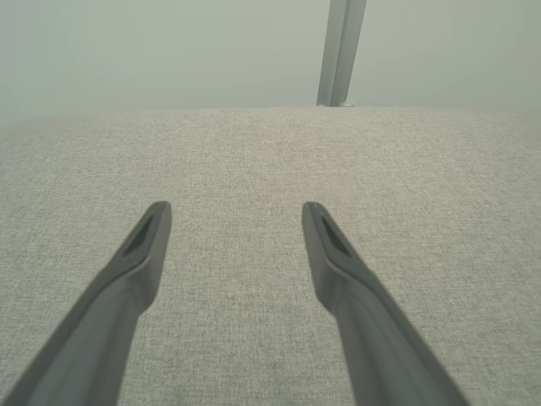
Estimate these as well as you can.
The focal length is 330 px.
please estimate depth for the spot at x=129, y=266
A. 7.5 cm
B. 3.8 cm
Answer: A
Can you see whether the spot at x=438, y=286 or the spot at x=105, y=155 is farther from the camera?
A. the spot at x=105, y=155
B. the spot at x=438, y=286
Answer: A
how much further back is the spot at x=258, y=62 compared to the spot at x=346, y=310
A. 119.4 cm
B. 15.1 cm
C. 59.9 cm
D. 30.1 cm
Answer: C
